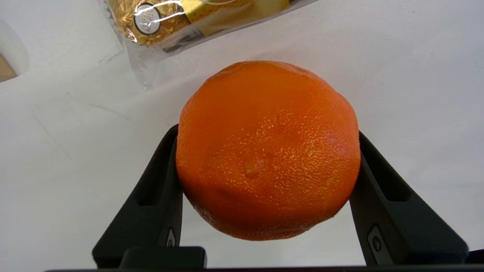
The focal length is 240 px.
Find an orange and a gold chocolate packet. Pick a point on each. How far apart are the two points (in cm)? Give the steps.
Orange: at (267, 151), depth: about 7.1 cm
Gold chocolate packet: at (182, 19), depth: about 9.6 cm
Offset across the image: about 6.0 cm
Depth offset = 9.6 - 7.1 = 2.5 cm
Total distance = sqrt(offset across the image^2 + depth offset^2) = sqrt(6.0^2 + 2.5^2) = 6.5 cm
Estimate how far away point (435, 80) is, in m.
0.140
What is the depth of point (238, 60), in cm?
13.5
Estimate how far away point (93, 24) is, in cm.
12.7
